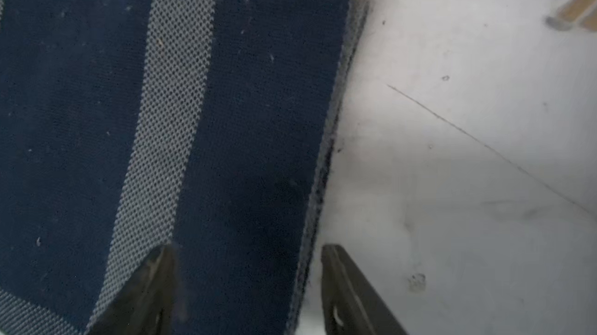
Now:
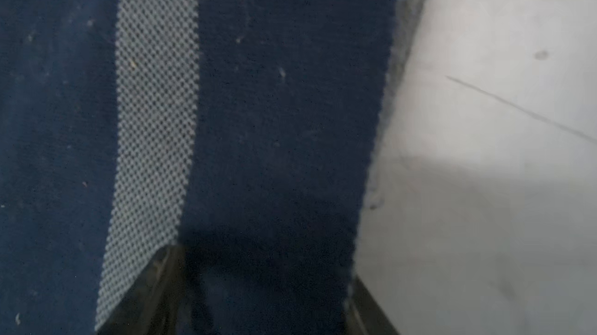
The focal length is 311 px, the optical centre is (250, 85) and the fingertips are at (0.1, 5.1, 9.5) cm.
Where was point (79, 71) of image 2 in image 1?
[114, 44]
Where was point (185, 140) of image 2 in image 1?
[195, 101]
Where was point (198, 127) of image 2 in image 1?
[207, 92]
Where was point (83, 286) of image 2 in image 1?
[102, 212]
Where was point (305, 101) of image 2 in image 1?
[287, 77]
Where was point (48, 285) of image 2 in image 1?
[68, 213]
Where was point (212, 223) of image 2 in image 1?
[213, 161]
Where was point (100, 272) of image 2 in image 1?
[118, 199]
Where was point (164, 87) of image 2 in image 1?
[182, 61]
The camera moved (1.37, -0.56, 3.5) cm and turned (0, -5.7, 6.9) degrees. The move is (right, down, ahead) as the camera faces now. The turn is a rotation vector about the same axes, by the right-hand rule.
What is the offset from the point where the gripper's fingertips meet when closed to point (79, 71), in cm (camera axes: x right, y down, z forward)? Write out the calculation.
In image 1: (114, 44)
Lens distortion: small
Without the rotation = (114, 44) rotated by (0, 5.7, -6.9) degrees = (146, 60)
Parallax in x = 146 - 79 = 67 px
Pixels from centre = 146 - 250 = -104 px
Depth = (focal length × move right - pixels from centre × move ahead) / parallax = (311 × 1.37 - (-104) × 3.5) / 67 = (426.07 - (-364)) / 67 = 790.07 / 67 = 11.8 cm
Right of the camera = (x - centre x) × depth / focal length = (79 - 250) × 11.8 / 311 = -6.5 cm
Down from the camera = (y - centre y) × depth / focal length = (71 - 85) × 11.8 / 311 = -0.5 cm
Offset = (right, down, depth) - fingertips = (-6.5, -0.5, 11.8) - (0.1, 5.1, 9.5) = (-6.6, -5.6, 2.3) cm
If I closed now, would that point be between the fingertips? no
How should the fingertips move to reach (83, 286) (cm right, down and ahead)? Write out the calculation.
In image 1: (102, 212)
Lens distortion: small
Without the rotation = (102, 212) rotated by (0, 5.7, -6.9) degrees = (154, 222)
Parallax in x = 154 - 83 = 71 px
Pixels from centre = 154 - 250 = -96 px
Depth = (focal length × move right - pixels from centre × move ahead) / parallax = (311 × 1.37 - (-96) × 3.5) / 71 = (426.07 - (-336)) / 71 = 762.07 / 71 = 10.7 cm
Right of the camera ≈ -5.8 cm
Down from the camera ≈ 6.5 cm
Offset = (right, down, depth) - fingertips = (-5.8, 6.5, 10.7) - (0.1, 5.1, 9.5) = (-5.9, 1.4, 1.2) cm
If I closed now, would that point be between the fingertips? no
